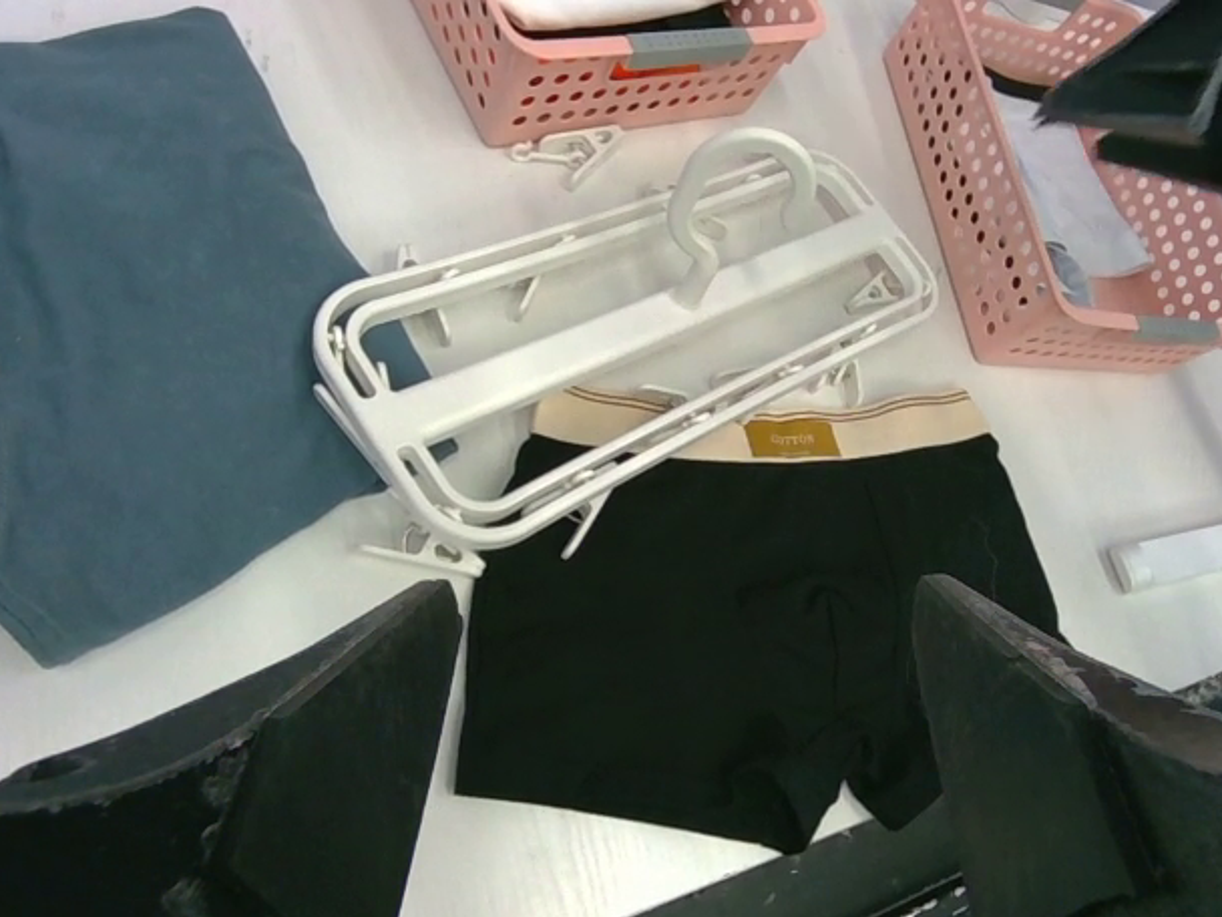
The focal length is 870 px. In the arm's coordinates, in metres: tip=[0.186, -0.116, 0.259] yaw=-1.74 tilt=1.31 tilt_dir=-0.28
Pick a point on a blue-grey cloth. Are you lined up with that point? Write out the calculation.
Blue-grey cloth: at (93, 260)
Going straight down, the gripper lands at: (459, 748)
Gap right in the picture ≈ -0.165 m
Gap up in the picture ≈ 0.177 m
Picture right, in the arm's axes = (cos(yaw), sin(yaw)) = (cos(-1.74), sin(-1.74)) = (-0.168, -0.986)
Picture up, in the arm's axes = (-sin(yaw), cos(yaw)) = (0.986, -0.168)
Move = gap right × picture right + gap up × picture up = -0.165 × (-0.168, -0.986) + 0.177 × (0.986, -0.168) = (0.202, 0.133) m
New position = tip + move = (0.186, -0.116) + (0.202, 0.133) = (0.388, 0.017) m
Length of the move = √(0.202² + 0.133²) = 0.242 m
Lined up (within 0.02 m)? 0.242 ≥ 0.02, so no
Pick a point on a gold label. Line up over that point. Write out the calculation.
Gold label: at (778, 437)
Going straight down, the gripper lands at: (459, 748)
Gap right in the picture ≈ 0.158 m
Gap up in the picture ≈ 0.173 m
Picture right, in the arm's axes = (cos(yaw), sin(yaw)) = (cos(-1.74), sin(-1.74)) = (-0.168, -0.986)
Picture up, in the arm's axes = (-sin(yaw), cos(yaw)) = (0.986, -0.168)
Move = gap right × picture right + gap up × picture up = 0.158 × (-0.168, -0.986) + 0.173 × (0.986, -0.168) = (0.144, -0.185) m
New position = tip + move = (0.186, -0.116) + (0.144, -0.185) = (0.330, -0.301) m
Length of the move = √(0.144² + (-0.185)²) = 0.234 m
Lined up to begin with (within 0.02 m)? 0.234 ≥ 0.02, so no
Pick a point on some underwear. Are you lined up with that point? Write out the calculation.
Underwear: at (696, 684)
Going straight down, the gripper lands at: (459, 748)
Gap right in the picture ≈ 0.107 m
Gap up in the picture ≈ 0.033 m
Picture right, in the arm's axes = (cos(yaw), sin(yaw)) = (cos(-1.74), sin(-1.74)) = (-0.168, -0.986)
Picture up, in the arm's axes = (-sin(yaw), cos(yaw)) = (0.986, -0.168)
Move = gap right × picture right + gap up × picture up = 0.107 × (-0.168, -0.986) + 0.033 × (0.986, -0.168) = (0.015, -0.111) m
New position = tip + move = (0.186, -0.116) + (0.015, -0.111) = (0.201, -0.227) m
Length of the move = √(0.015² + (-0.111)²) = 0.112 m
Lined up (within 0.02 m)? 0.112 ≥ 0.02, so no
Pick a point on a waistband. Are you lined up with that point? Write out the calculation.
Waistband: at (583, 417)
Going straight down, the gripper lands at: (459, 748)
Gap right in the picture ≈ 0.046 m
Gap up in the picture ≈ 0.163 m
Picture right, in the arm's axes = (cos(yaw), sin(yaw)) = (cos(-1.74), sin(-1.74)) = (-0.168, -0.986)
Picture up, in the arm's axes = (-sin(yaw), cos(yaw)) = (0.986, -0.168)
Move = gap right × picture right + gap up × picture up = 0.046 × (-0.168, -0.986) + 0.163 × (0.986, -0.168) = (0.153, -0.073) m
New position = tip + move = (0.186, -0.116) + (0.153, -0.073) = (0.339, -0.189) m
Length of the move = √(0.153² + (-0.073)²) = 0.170 m
Lined up (within 0.02 m)? 0.170 ≥ 0.02, so no
